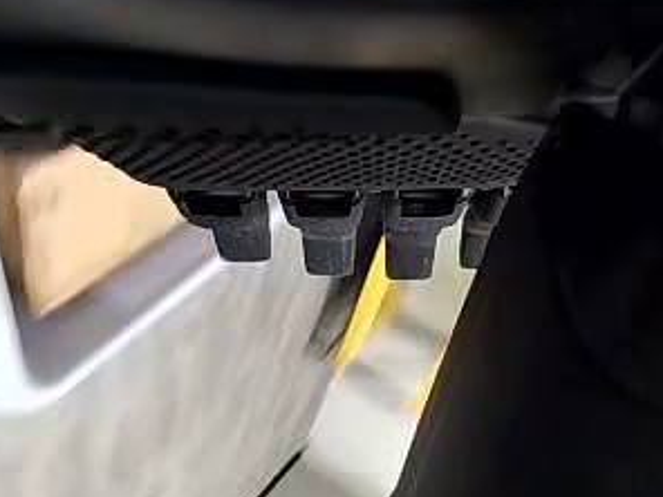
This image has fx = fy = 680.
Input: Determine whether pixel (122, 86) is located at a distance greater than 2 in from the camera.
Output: Yes
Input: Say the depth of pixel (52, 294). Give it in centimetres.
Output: 56.7
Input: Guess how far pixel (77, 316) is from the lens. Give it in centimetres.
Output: 57.0
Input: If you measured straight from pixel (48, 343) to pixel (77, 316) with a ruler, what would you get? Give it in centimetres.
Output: 3.5
